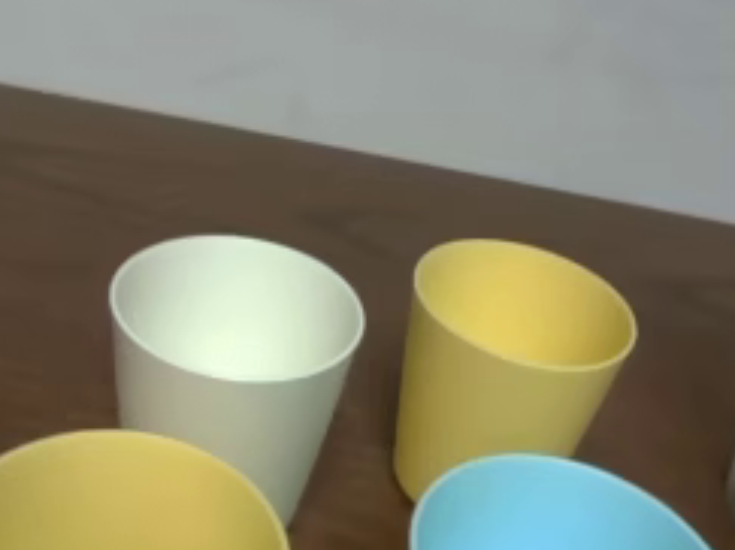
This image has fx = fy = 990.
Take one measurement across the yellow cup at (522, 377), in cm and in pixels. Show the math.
Real span ≈ 6.6 cm
Edge pixels: (403, 362), (608, 388)
Apparent span = √((608 − 403)² + (388 − 362)²) = 207 px
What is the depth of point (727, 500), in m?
0.383
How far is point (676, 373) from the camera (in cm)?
45.9
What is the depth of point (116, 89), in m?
0.595
